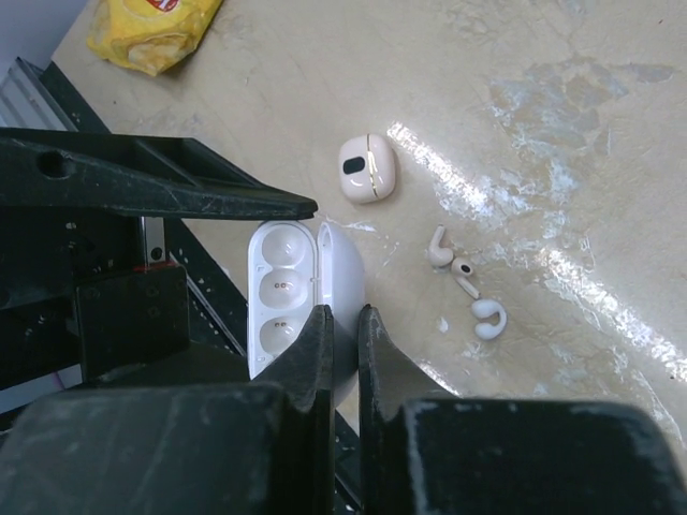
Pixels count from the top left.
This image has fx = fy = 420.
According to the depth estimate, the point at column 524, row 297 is 11.5 in from the camera.
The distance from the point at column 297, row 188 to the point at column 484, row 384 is 8.7 in.
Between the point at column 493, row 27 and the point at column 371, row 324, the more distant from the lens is the point at column 493, row 27.
